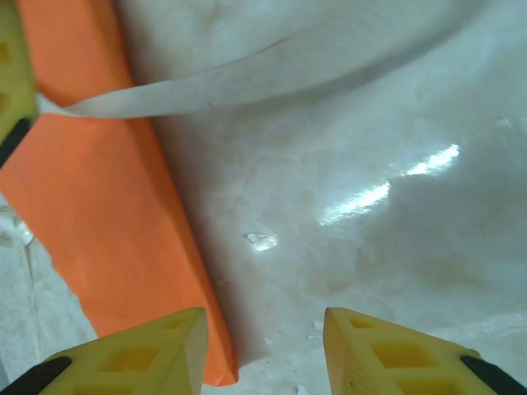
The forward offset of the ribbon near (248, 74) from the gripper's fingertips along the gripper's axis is 154 mm.
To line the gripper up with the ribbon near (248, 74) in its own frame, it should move 10 mm left and 55 mm up.
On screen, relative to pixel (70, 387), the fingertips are higher.
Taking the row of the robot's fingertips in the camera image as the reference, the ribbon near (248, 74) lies above it.
